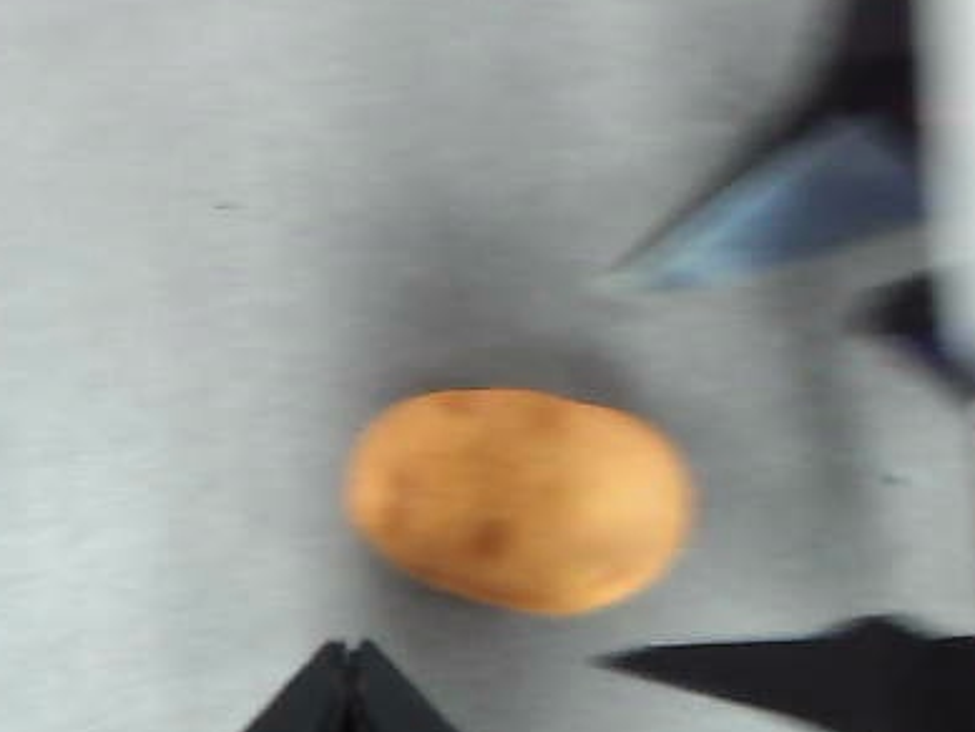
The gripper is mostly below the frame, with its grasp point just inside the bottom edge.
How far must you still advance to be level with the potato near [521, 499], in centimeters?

17.2 centimeters.

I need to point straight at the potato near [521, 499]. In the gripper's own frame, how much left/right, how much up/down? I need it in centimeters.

Right by 4.5 centimeters / down by 4.7 centimeters.

